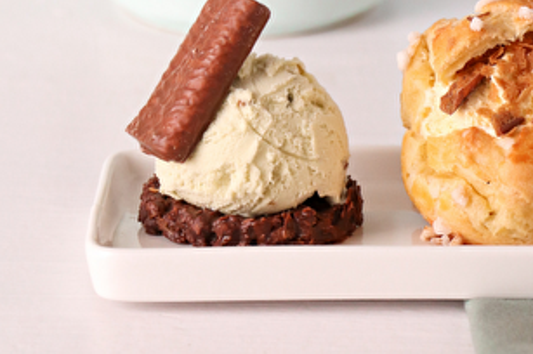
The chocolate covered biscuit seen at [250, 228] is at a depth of 44.6 cm.
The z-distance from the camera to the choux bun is 44.8 cm.
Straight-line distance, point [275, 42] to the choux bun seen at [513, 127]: 21.5 cm.
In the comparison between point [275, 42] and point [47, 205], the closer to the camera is point [47, 205].
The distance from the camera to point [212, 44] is 45.2 cm.
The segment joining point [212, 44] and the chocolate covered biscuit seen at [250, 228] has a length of 4.9 cm.
